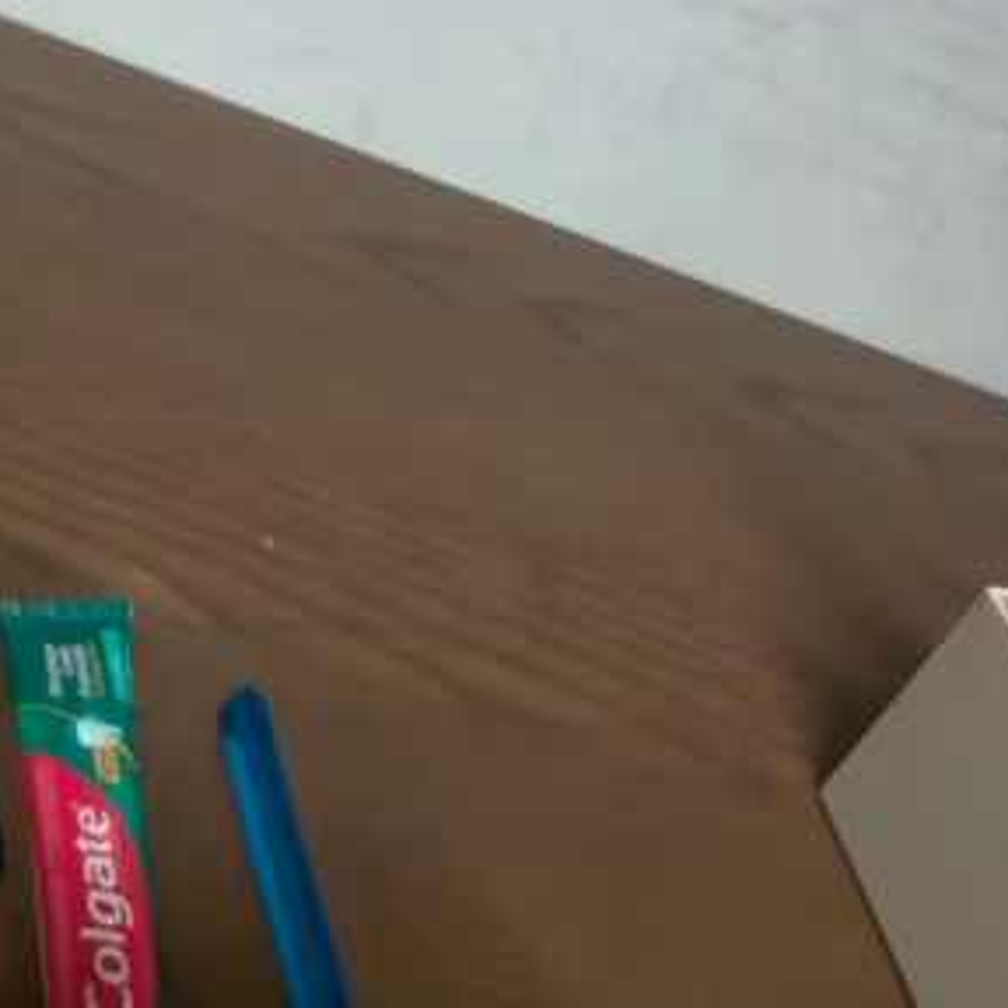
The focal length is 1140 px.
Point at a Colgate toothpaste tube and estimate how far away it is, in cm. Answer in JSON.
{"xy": [64, 638], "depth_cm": 28.3}
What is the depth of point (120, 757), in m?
0.26
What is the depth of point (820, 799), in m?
0.35
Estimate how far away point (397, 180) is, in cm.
59.9
